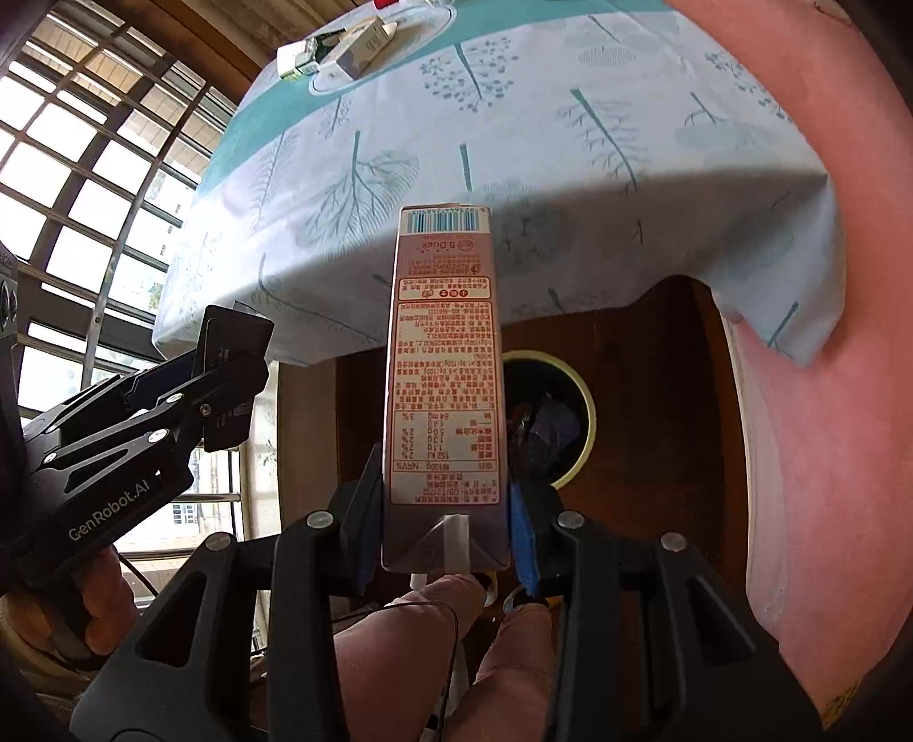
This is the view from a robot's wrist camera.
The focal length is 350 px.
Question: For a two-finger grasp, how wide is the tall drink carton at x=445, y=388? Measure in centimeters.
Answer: 4 cm

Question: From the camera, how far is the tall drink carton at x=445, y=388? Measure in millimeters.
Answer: 109 mm

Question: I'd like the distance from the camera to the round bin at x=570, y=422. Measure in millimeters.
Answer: 646 mm

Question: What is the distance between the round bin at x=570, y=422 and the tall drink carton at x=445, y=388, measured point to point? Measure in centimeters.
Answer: 60 cm

